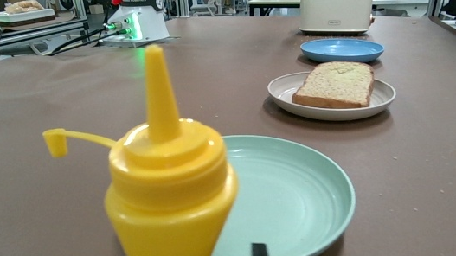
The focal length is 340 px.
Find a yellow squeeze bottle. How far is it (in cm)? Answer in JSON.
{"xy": [173, 189], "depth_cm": 9.3}
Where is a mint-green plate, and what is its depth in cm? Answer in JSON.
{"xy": [294, 207], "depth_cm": 30.3}
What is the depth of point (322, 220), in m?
0.28
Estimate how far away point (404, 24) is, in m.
1.29
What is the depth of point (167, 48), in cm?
98.2
